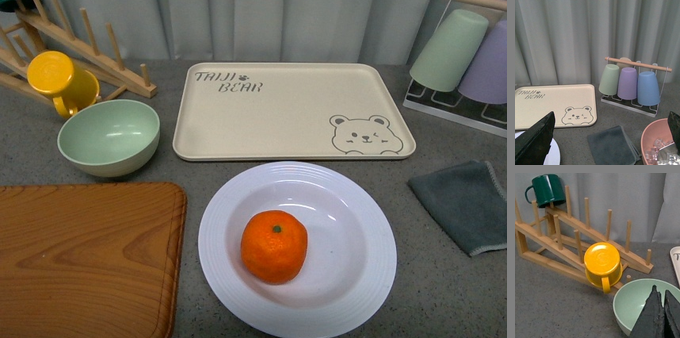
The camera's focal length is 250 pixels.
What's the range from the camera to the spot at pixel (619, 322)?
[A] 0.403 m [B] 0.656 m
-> A
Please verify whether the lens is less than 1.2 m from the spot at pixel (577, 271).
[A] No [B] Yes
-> B
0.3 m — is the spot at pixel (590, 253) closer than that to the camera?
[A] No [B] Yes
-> A
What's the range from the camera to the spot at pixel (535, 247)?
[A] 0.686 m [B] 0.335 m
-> A
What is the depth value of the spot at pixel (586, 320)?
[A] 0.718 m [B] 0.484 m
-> B
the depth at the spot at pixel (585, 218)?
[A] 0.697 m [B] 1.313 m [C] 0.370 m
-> A
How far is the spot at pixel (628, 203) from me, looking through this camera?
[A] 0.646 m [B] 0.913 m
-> A
